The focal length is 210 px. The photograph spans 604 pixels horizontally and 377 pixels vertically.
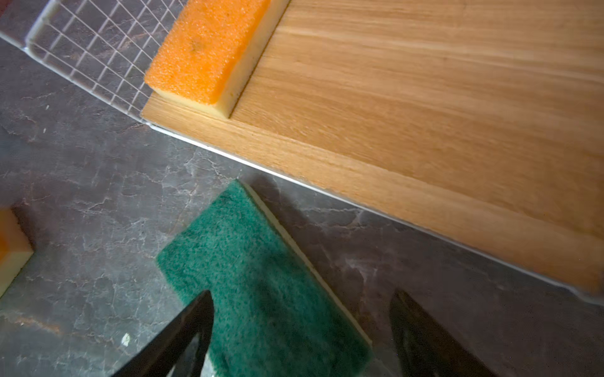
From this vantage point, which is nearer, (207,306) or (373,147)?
(207,306)

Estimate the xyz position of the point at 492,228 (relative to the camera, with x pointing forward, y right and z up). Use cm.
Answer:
(10.3, 9.4, -2.0)

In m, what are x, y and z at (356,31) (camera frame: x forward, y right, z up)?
(0.151, 0.041, 0.101)

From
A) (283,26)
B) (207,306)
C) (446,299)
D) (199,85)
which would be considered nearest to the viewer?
(207,306)

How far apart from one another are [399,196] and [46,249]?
0.951 ft

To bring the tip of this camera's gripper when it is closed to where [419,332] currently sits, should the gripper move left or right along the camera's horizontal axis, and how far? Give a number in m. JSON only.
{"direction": "right", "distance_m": 0.042}

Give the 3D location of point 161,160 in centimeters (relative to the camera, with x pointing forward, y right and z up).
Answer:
(18.1, -11.7, 1.8)

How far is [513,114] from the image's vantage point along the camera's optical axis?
0.11 meters

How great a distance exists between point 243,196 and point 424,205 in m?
0.10

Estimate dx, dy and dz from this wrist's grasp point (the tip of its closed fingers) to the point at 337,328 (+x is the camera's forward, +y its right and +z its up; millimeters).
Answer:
(7, 20, -15)

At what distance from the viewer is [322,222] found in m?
0.14

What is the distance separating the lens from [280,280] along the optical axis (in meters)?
0.11

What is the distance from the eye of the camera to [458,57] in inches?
5.08

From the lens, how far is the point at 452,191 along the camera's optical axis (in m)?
0.11

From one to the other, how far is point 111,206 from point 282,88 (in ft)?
0.56

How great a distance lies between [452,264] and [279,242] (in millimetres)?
95

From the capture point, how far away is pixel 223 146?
15.2cm

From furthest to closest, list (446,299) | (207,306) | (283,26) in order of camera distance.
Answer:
1. (283,26)
2. (446,299)
3. (207,306)

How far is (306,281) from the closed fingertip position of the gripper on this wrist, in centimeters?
1.7

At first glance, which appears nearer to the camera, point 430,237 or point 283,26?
point 430,237

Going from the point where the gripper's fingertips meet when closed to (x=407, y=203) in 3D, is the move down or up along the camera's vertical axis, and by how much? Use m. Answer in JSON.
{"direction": "up", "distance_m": 0.040}

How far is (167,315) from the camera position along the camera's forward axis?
146mm

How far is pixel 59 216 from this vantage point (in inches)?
7.58

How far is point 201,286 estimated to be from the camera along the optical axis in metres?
0.12

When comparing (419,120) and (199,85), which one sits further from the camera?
(199,85)

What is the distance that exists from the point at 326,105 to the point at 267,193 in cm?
6.9
